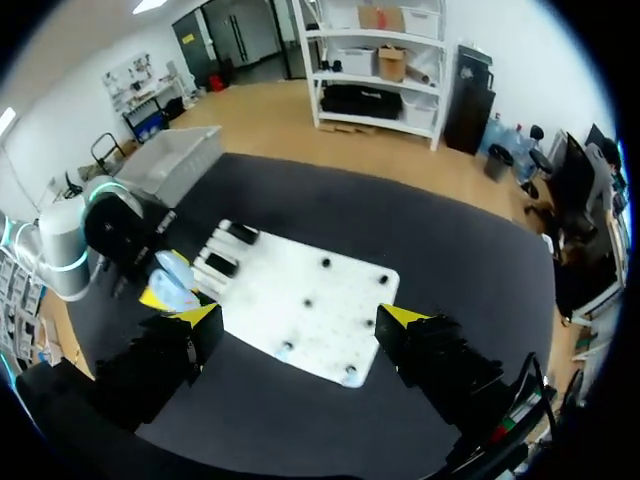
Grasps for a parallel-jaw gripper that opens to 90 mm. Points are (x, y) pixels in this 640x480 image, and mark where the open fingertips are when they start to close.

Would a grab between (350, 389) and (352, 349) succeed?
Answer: No

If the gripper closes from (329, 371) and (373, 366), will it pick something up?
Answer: Yes

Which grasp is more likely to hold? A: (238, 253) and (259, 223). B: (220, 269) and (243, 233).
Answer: A

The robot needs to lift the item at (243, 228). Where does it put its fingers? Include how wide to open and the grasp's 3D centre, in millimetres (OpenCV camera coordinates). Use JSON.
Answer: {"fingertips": [[238, 247], [250, 225]], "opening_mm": 42, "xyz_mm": [-97, 5, 321]}

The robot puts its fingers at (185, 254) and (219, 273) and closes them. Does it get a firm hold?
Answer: No

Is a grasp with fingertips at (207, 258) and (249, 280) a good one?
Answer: Yes

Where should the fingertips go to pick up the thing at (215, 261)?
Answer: [[220, 281], [233, 257]]

